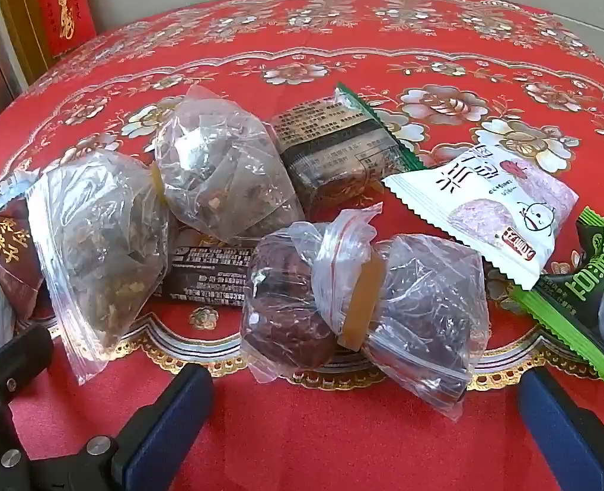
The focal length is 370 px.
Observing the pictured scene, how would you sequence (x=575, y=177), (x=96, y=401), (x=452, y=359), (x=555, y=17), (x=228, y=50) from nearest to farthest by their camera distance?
1. (x=452, y=359)
2. (x=96, y=401)
3. (x=575, y=177)
4. (x=228, y=50)
5. (x=555, y=17)

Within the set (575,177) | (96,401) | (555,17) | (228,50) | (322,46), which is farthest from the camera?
(555,17)

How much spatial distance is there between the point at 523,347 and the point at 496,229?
1.69 inches

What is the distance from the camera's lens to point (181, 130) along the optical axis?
12.8 cm

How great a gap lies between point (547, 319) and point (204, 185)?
4.93 inches

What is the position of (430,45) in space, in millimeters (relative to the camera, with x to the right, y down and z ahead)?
(106, -181, 277)

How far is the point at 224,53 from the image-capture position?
0.311 metres

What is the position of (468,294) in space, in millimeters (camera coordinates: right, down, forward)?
(43, 13, 87)

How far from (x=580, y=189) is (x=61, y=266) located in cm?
24.2

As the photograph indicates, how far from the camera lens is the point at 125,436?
0.240ft

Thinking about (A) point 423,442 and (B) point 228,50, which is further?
(B) point 228,50

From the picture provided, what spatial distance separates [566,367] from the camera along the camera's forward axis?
98 mm

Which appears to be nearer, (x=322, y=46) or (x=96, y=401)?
(x=96, y=401)

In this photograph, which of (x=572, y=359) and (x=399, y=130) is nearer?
(x=572, y=359)

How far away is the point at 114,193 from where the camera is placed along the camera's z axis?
11.5 cm

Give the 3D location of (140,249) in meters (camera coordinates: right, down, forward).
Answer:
(-0.056, 0.001, 0.118)

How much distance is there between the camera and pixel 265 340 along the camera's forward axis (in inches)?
3.67

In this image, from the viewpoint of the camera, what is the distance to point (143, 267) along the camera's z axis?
0.393 ft

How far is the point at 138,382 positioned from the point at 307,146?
11.3cm

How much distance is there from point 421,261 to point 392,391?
4.5 cm

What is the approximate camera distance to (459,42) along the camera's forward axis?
0.283m

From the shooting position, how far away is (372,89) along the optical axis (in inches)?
8.94

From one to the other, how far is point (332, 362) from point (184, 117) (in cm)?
10.6
